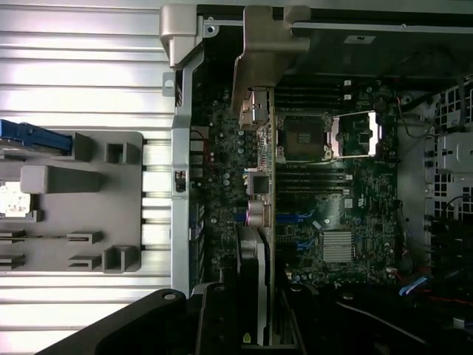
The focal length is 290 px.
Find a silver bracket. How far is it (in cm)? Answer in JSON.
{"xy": [181, 27], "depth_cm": 27.1}
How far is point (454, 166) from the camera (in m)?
0.350
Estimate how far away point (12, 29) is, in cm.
43.2
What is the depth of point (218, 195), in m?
0.420
